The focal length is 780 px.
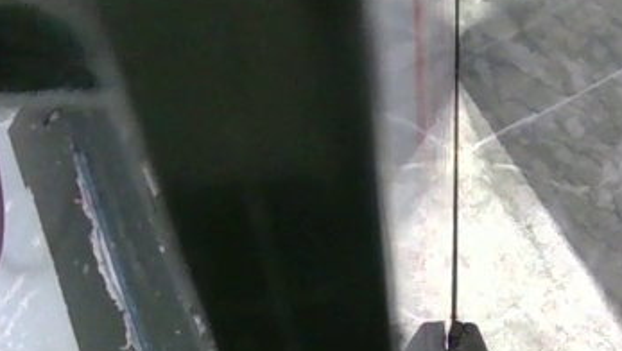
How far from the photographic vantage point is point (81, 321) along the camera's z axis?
0.528 m

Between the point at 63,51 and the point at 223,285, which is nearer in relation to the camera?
the point at 223,285

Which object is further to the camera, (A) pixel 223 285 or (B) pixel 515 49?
(B) pixel 515 49

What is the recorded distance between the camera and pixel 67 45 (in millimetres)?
117

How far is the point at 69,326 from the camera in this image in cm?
54.1

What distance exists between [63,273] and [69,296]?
0.019m

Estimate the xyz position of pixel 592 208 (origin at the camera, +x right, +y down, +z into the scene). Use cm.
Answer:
(10.8, 1.2, 28.6)

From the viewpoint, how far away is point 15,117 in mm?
655

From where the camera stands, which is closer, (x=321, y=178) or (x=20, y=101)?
(x=321, y=178)

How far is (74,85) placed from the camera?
0.116 metres

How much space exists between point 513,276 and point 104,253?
0.303 meters

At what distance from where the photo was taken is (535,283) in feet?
0.975

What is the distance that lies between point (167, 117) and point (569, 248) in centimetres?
26.8

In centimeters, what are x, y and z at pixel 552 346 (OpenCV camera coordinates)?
(9.3, 6.6, 28.6)

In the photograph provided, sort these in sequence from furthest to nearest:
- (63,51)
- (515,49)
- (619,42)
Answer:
(515,49) → (619,42) → (63,51)

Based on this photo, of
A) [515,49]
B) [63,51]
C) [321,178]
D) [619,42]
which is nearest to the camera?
[321,178]

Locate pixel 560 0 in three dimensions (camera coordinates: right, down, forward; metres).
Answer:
(0.103, -0.073, 0.317)

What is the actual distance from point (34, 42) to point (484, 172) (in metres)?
0.236

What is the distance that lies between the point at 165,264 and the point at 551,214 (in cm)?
25.7

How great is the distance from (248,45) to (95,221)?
514 millimetres

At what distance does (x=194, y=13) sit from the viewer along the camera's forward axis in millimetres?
44

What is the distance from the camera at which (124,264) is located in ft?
1.666

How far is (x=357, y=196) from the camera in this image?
0.152 ft
